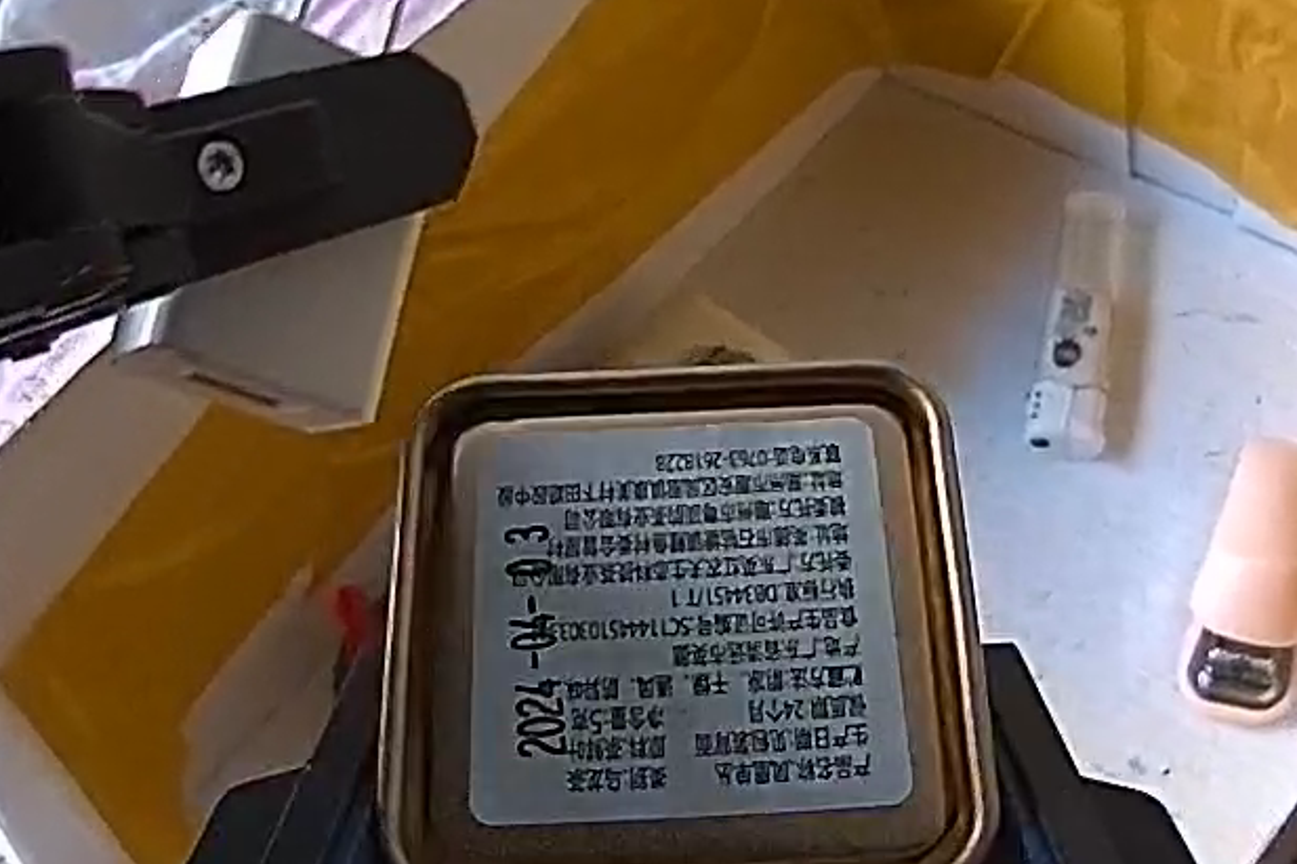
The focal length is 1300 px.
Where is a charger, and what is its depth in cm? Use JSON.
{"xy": [280, 312], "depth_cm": 13.9}
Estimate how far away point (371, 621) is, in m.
0.308
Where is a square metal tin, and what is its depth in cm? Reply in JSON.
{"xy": [690, 627], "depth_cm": 10.1}
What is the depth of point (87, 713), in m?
0.266
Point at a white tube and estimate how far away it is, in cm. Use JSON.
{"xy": [1079, 322], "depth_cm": 32.0}
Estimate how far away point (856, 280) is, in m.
0.360
